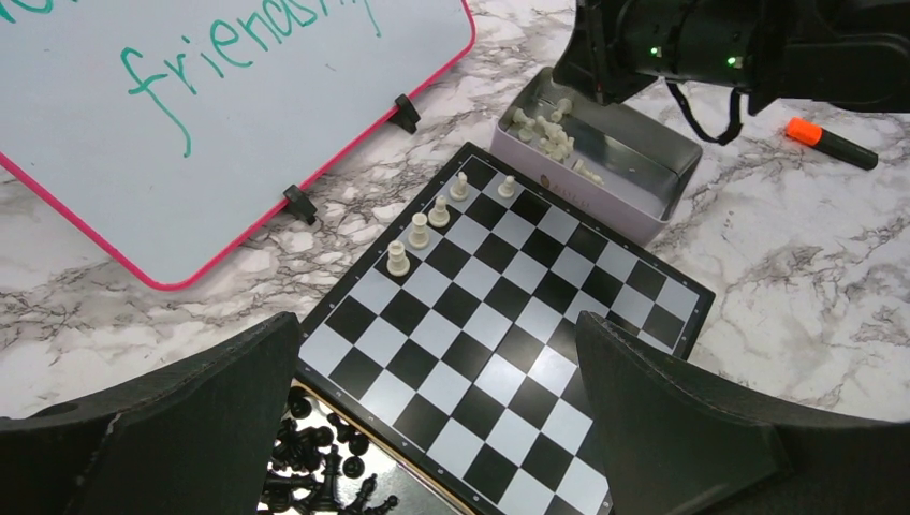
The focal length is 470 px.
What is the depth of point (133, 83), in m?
0.329
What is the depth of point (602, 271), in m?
0.430
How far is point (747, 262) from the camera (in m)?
0.473
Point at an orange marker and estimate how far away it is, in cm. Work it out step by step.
Position in the image: (832, 143)
Edge pixels: (787, 125), (877, 163)
Apparent size = √((877 - 787)² + (163 - 125)²) = 98 px
Real size ≈ 11.1 cm
Depth = focal length · real size / apparent size = 470 · 11.1 / 98 = 53.2 cm
